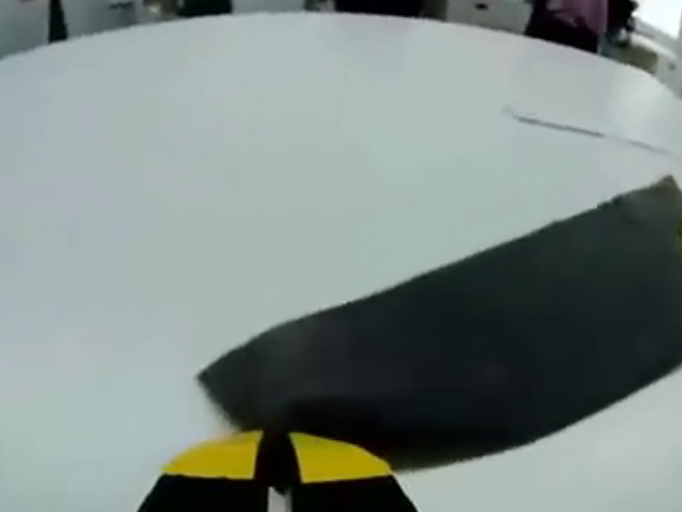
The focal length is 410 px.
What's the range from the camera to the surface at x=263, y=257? 23.4cm
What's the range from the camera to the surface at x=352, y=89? 44.5cm
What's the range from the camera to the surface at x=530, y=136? 38.9cm
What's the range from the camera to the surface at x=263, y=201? 27.5cm
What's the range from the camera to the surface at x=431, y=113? 40.9cm
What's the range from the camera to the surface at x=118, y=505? 12.2cm
